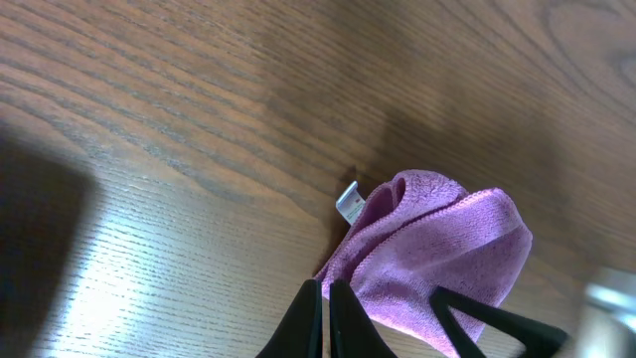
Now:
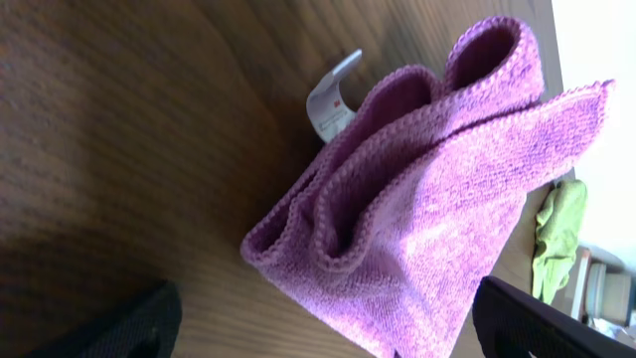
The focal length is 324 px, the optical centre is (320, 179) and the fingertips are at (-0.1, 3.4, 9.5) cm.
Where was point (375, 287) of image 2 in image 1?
[378, 303]
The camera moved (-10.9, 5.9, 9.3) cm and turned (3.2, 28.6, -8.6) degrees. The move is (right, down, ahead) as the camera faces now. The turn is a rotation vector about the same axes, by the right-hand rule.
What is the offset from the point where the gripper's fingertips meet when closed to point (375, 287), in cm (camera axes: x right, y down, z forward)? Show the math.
Same point in image 1: (378, 303)
Lens distortion: small
With the camera's turn undone = (378, 303) rotated by (-3.2, -28.6, 8.6) degrees = (189, 327)
Shift in x = 189 - 375 = -186 px
Pixels from centre = 189 - 320 = -131 px
Depth = (focal length * move right - pixels from centre * move ahead) / shift = (324 * (-10.9) - (-131) * 9.3) / (-186) = (-3531.6 - (-1218.3)) / (-186) = -2313.3 / (-186) = 12.4 cm
Right of the camera = (x - centre x) * depth / focal length = (375 - 320) * 12.4 / 324 = 2.1 cm
Down from the camera = (y - centre y) * depth / focal length = (287 - 179) * 12.4 / 324 = 4.1 cm
From the fingertips = (right, down, depth) - fingertips = (2.1, 4.1, 12.4) - (-0.1, 3.4, 9.5) = (2.2, 0.7, 2.9) cm
Would the fingertips close on that exact spot? no
